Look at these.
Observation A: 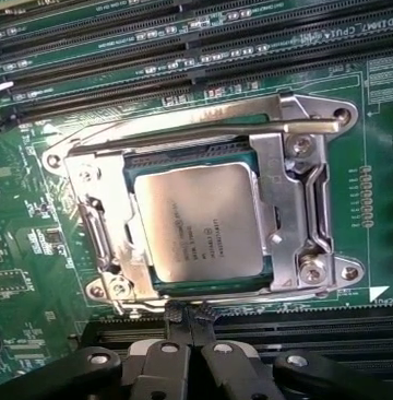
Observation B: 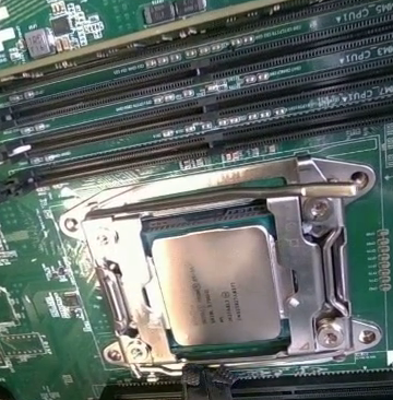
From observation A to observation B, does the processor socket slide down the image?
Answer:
yes
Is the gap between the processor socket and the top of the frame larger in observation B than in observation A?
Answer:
yes
